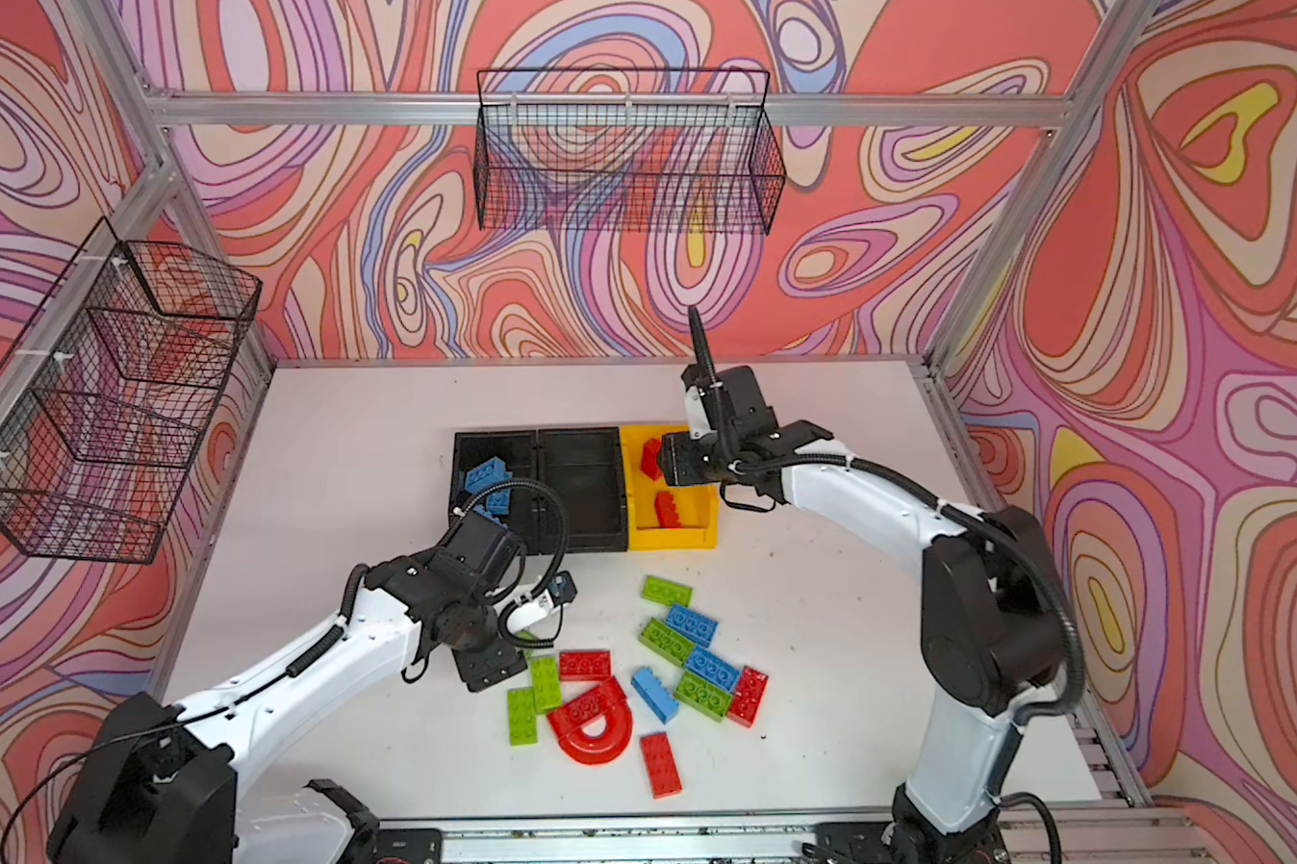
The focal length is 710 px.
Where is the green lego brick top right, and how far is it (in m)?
(677, 596), 0.948 m
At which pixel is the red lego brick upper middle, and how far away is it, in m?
(666, 509), 1.016 m
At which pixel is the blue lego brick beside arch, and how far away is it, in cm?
(654, 693), 84.6 cm
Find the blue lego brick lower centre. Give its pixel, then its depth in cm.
(719, 673), 86.6 cm
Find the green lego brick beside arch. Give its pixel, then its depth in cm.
(546, 670), 86.8 cm
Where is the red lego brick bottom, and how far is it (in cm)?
(664, 781), 79.3 cm
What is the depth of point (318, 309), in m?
1.19
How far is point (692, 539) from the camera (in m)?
0.97
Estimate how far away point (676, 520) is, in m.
1.03
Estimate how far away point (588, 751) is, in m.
0.81
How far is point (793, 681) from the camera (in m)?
0.89
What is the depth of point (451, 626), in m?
0.61
